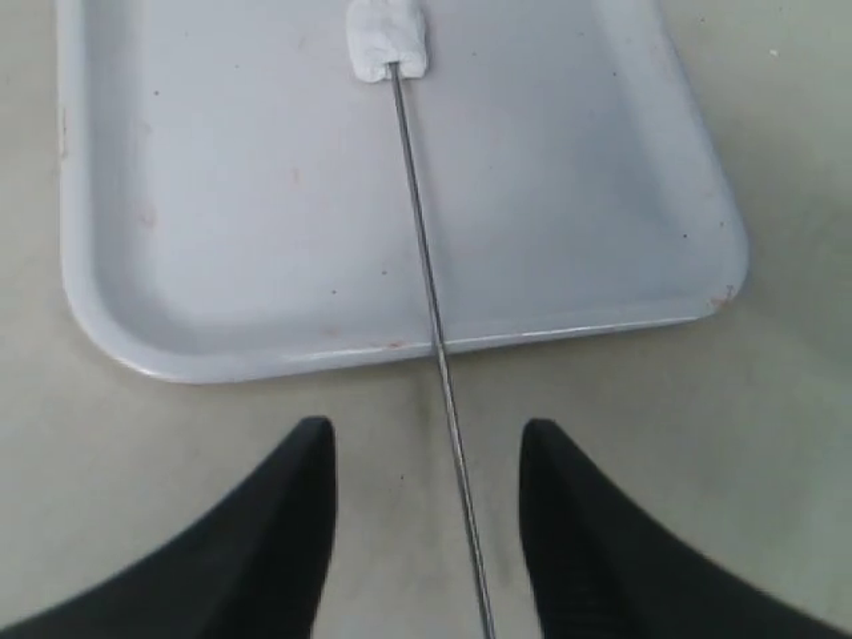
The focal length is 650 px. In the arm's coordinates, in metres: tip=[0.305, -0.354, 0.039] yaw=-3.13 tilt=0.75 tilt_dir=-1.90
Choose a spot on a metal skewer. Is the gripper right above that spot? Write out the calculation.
Metal skewer: pixel (486, 615)
Where the gripper would land: (373, 478)
Gap right in the picture: about 0.029 m
Gap up in the picture: about -0.030 m
Picture right, in the arm's axes = (cos(yaw), sin(yaw)) = (cos(-3.13), sin(-3.13)) = (-1.000, -0.012)
Picture up, in the arm's axes = (-sin(yaw), cos(yaw)) = (0.012, -1.000)
Move = gap right * picture right + gap up * picture up = 0.029 * (-1.000, -0.012) + (-0.030) * (0.012, -1.000) = (-0.029, 0.030) m
Target = tip + move = (0.305, -0.354) + (-0.029, 0.030) = (0.276, -0.324) m
Length of the move = sqrt((-0.029)^2 + 0.030^2) = 0.042 m
Lined up (within 0.02 m)? 0.042 >= 0.02, so no
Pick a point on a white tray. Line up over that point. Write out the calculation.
White tray: pixel (241, 245)
Where the gripper would land: (373, 478)
Gap right in the picture: about -0.036 m
Gap up in the picture: about 0.058 m
Picture right, in the arm's axes = (cos(yaw), sin(yaw)) = (cos(-3.13), sin(-3.13)) = (-1.000, -0.012)
Picture up, in the arm's axes = (-sin(yaw), cos(yaw)) = (0.012, -1.000)
Move = gap right * picture right + gap up * picture up = -0.036 * (-1.000, -0.012) + 0.058 * (0.012, -1.000) = (0.037, -0.058) m
Target = tip + move = (0.305, -0.354) + (0.037, -0.058) = (0.342, -0.412) m
Length of the move = sqrt(0.037^2 + (-0.058)^2) = 0.069 m
Lined up to begin with (within 0.02 m)? 0.069 >= 0.02, so no
